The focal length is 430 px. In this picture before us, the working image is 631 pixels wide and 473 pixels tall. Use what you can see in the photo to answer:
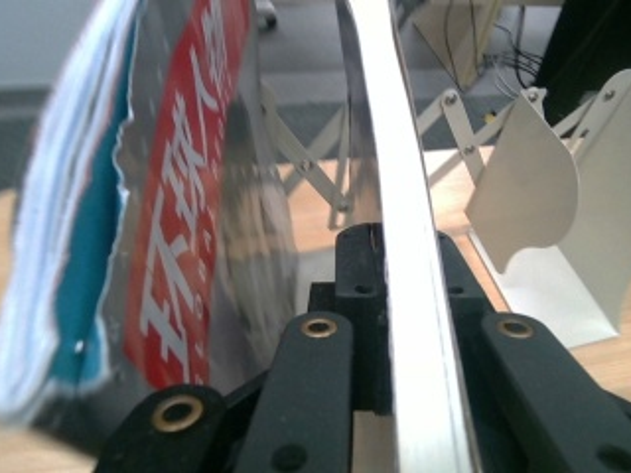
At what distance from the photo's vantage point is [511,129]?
1.042ft

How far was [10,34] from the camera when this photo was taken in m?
1.321

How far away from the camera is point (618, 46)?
49.64 inches

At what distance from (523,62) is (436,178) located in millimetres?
1839

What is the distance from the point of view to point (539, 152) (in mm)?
290

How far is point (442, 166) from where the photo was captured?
355mm

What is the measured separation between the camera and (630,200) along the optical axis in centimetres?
32.4

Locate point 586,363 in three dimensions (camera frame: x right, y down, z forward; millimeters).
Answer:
(222, 104, 333)

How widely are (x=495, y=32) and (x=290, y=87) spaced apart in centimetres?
98.9

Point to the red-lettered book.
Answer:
(176, 219)

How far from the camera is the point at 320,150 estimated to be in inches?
12.08

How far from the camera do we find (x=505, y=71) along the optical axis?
186.1 centimetres

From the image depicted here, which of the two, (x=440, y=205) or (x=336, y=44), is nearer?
(x=440, y=205)

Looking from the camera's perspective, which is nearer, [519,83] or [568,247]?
[568,247]

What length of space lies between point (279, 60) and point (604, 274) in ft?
5.480

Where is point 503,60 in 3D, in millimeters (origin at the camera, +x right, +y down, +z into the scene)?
(852, -799, 1871)

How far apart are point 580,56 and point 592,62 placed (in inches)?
2.13
